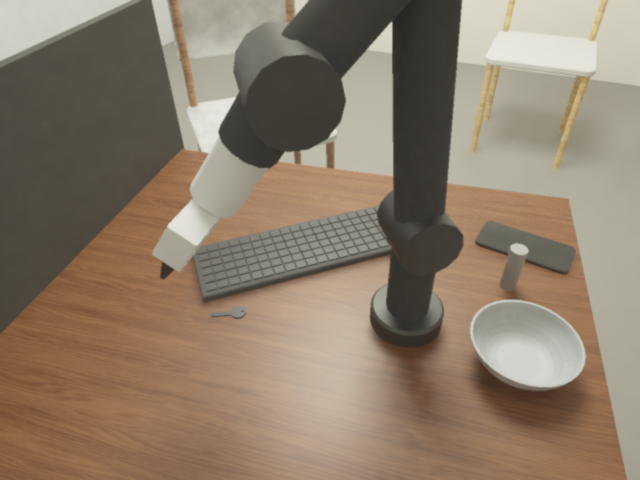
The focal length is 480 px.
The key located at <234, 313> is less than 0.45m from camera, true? no
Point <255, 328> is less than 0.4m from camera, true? no
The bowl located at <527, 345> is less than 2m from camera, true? yes
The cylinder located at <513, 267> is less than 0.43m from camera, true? no
